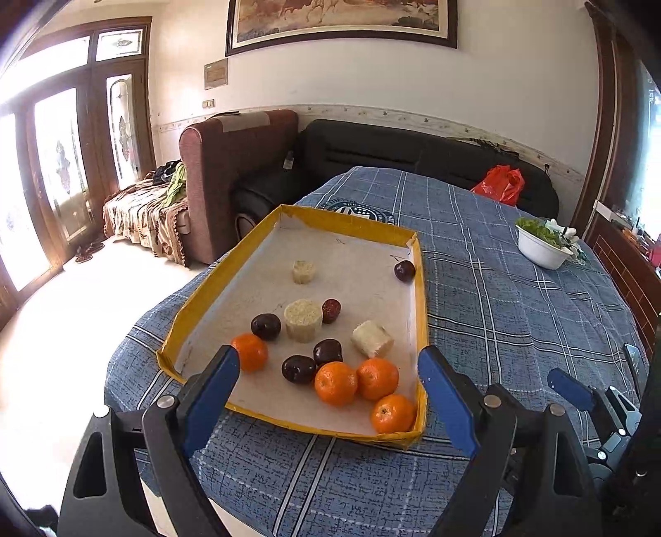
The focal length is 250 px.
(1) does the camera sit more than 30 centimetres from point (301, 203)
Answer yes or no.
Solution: Yes
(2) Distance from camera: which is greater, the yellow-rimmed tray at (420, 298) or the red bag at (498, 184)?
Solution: The red bag
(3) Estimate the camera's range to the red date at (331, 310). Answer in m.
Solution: About 0.272 metres
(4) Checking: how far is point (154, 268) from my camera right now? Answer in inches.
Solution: About 60.6 inches
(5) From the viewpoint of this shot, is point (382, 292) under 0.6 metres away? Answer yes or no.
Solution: Yes
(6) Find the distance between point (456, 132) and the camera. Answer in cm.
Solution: About 140.1 centimetres
